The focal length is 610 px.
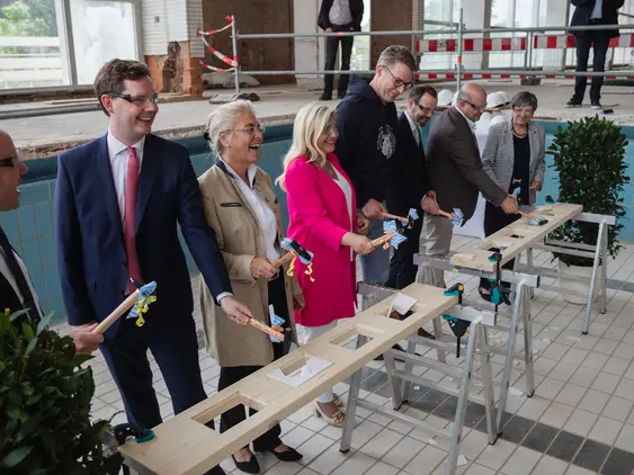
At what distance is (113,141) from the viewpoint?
220 centimetres

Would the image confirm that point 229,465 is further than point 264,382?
Yes

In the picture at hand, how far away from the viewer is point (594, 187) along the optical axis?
175 inches

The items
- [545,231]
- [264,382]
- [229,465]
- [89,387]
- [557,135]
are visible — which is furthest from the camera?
[557,135]

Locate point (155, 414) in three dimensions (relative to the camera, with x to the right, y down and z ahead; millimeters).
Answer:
(-644, 709, 2444)

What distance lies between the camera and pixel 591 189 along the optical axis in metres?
4.47

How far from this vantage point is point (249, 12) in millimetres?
11162

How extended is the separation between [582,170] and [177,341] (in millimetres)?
3429

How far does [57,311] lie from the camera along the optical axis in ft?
14.6

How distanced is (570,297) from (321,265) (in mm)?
2613

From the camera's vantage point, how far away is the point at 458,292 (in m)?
2.65

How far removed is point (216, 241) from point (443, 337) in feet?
5.17

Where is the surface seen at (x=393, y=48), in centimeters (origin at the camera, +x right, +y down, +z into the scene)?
(41, -102, 330)

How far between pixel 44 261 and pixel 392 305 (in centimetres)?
281

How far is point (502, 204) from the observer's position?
4.05 metres

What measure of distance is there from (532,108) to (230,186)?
2.72 meters

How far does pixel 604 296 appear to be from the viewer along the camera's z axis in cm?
441

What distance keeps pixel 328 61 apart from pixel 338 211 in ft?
16.3

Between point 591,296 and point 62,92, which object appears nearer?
point 591,296

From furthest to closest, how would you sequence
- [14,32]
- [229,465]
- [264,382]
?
1. [14,32]
2. [229,465]
3. [264,382]

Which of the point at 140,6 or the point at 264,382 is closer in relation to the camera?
the point at 264,382

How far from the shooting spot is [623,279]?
5082 millimetres

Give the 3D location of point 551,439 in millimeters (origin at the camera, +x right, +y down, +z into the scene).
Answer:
(1143, 986, 2973)
